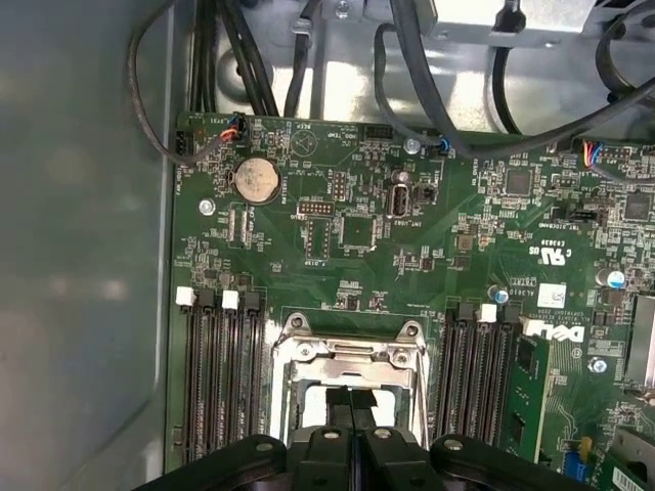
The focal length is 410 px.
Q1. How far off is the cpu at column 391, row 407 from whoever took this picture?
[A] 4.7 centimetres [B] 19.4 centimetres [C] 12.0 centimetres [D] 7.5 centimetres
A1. [B] 19.4 centimetres

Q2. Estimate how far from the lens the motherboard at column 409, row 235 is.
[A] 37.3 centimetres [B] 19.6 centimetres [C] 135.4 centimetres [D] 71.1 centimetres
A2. [B] 19.6 centimetres

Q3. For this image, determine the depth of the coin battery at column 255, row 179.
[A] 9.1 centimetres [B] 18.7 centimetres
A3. [B] 18.7 centimetres

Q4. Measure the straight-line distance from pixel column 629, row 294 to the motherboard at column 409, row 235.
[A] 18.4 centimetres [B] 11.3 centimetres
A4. [B] 11.3 centimetres

